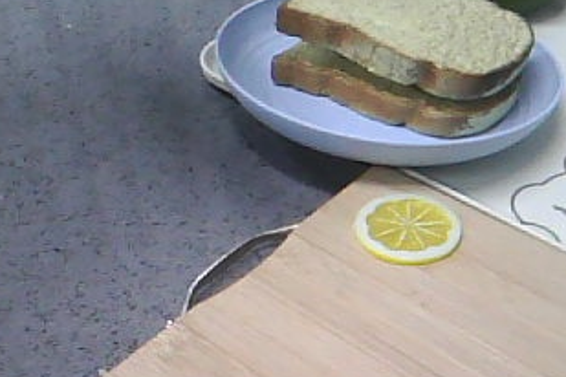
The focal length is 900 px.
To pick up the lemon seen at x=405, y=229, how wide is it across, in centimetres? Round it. 6
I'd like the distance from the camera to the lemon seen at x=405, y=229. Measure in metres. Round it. 0.49
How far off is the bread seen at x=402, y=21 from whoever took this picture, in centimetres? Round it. 56
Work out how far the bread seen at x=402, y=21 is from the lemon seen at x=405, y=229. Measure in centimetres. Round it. 15
